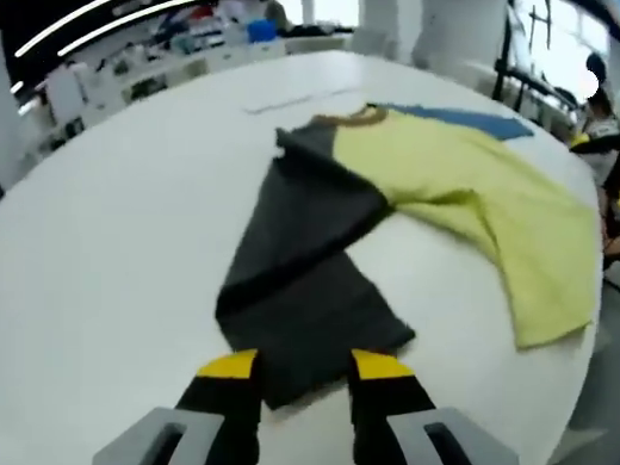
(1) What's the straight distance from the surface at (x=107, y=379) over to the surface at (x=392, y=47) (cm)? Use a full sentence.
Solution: In the real scene, the surface at (x=107, y=379) and the surface at (x=392, y=47) are separated by 412.4 cm, point to point.
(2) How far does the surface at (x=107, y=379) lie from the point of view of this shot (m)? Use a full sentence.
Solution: The distance between the lens and the surface at (x=107, y=379) is 0.116 m.
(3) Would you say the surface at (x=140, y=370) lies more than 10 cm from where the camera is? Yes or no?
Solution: Yes.
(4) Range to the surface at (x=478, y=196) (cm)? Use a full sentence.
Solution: Along the camera's viewing axis, the surface at (x=478, y=196) is 21.0 cm out.
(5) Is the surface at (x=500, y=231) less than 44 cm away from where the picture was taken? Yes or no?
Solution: Yes.
